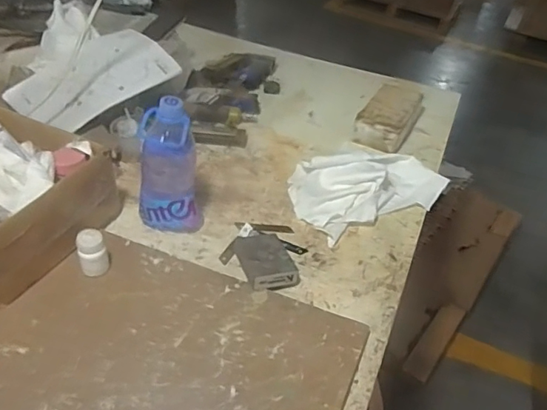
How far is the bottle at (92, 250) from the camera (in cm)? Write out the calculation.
Edge pixels: (86, 228), (99, 276)
True span ~ 7.0 cm
Apparent span = sqrt((99 - 86)**2 + (276 - 228)**2) = 50 px
Focal length ~ 510 px
Depth = focal length * true span / apparent span = 510 * 7.0 / 50 = 71.4 cm
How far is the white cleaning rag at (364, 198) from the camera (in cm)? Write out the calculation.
Edge pixels: (295, 214), (423, 165)
True span ~ 25.7 cm
Apparent span = sqrt((423 - 295)**2 + (214 - 165)**2) = 137 px
Depth = focal length * true span / apparent span = 510 * 25.7 / 137 = 95.7 cm
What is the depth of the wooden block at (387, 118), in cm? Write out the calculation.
Edge pixels: (406, 85), (369, 147)
True span ~ 16.4 cm
Apparent span = sqrt((406 - 369)**2 + (147 - 85)**2) = 72 px
Depth = focal length * true span / apparent span = 510 * 16.4 / 72 = 116.2 cm
